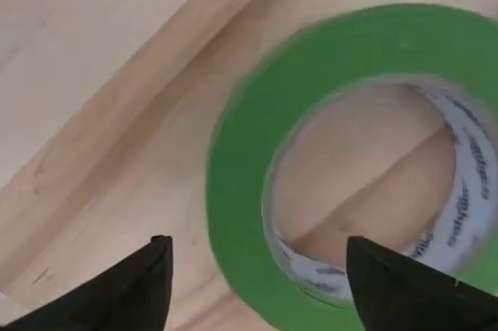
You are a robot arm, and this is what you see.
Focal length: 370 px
### To get my fingers lined up with the green tape roll located at [429, 47], which way and how far do I move sideways?
4.5 cm right, more or less.

### Along the direction of approach, how far does the green tape roll located at [429, 47] lie ahead of the tips?
Something like 1.3 cm.

